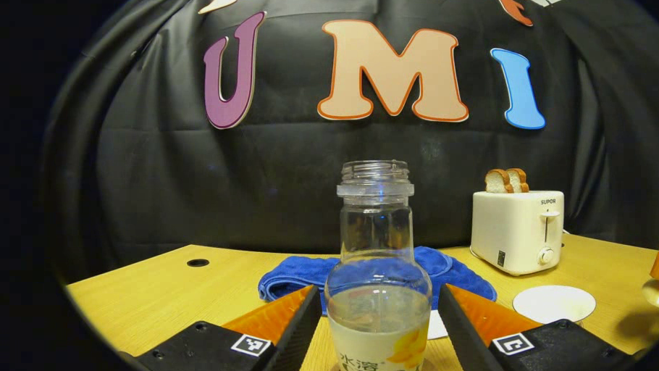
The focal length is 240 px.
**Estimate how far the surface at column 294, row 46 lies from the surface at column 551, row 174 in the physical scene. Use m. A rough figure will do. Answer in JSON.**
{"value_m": 0.83}

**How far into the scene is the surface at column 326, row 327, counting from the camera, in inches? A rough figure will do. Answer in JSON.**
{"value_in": 10}

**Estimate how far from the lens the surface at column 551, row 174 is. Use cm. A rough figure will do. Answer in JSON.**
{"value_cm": 44}

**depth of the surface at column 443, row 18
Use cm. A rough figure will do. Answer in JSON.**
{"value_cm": 45}

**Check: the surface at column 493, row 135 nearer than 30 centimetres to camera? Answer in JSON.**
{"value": false}

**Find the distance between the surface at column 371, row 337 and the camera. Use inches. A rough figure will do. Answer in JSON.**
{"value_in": 4}

